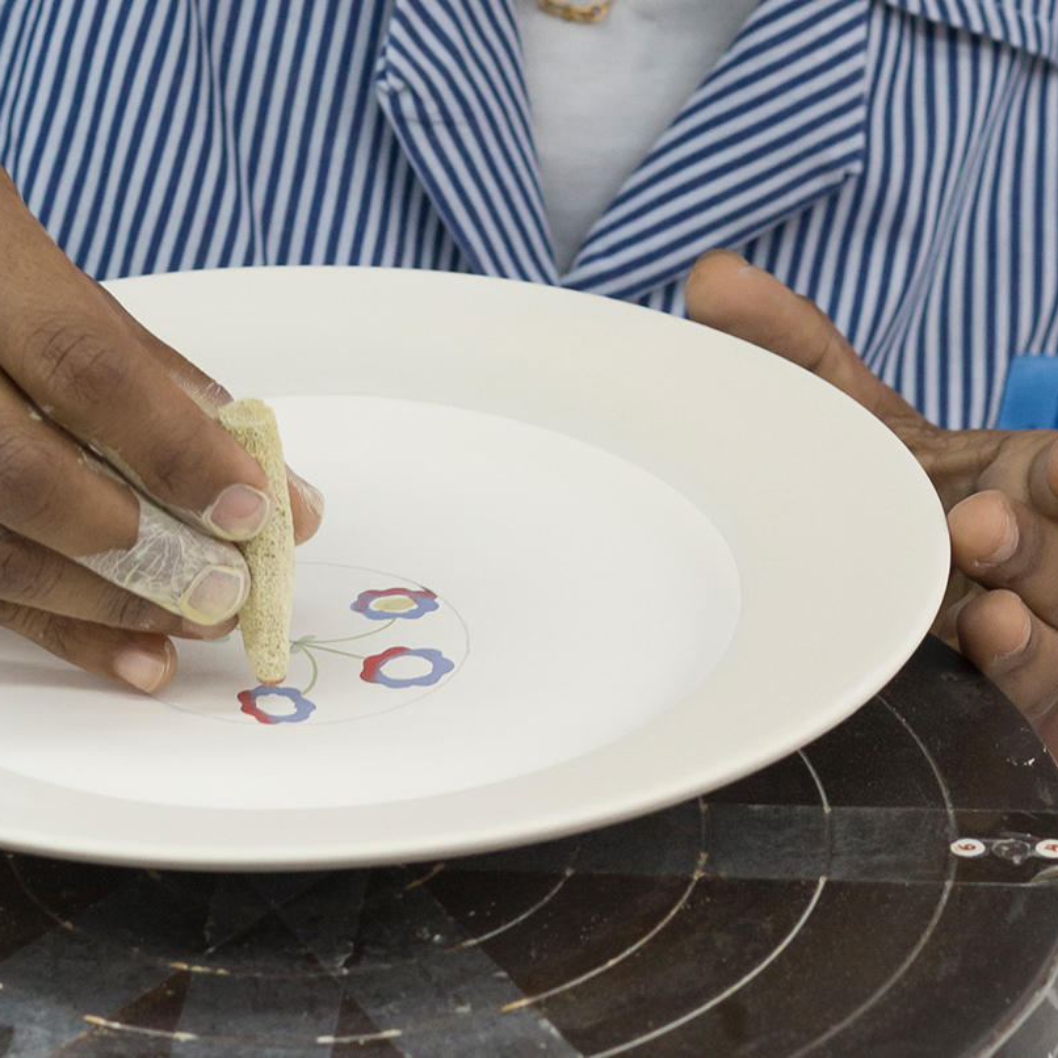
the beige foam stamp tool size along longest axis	5.3 centimeters
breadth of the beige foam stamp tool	1.0 centimeters
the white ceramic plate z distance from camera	45.3 centimeters
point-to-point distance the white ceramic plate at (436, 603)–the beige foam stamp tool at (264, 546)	5.3 centimeters
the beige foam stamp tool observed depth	41.3 centimeters
